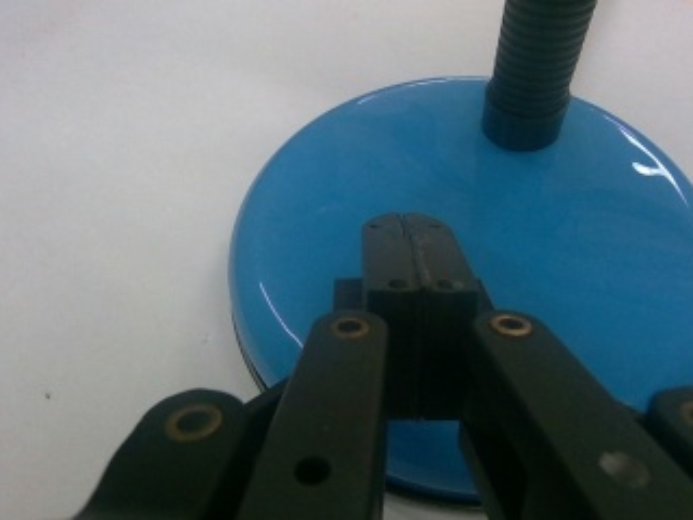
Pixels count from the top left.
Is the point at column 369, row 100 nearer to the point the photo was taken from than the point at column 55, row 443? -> nope
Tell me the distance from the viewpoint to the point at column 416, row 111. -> roughly 15 cm
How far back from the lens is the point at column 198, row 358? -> roughly 14 cm
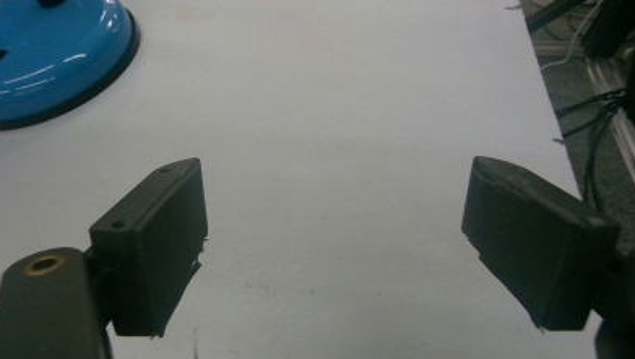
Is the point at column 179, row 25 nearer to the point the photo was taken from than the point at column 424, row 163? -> nope
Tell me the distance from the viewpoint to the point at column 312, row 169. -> roughly 18 cm
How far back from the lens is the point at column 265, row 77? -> roughly 23 cm
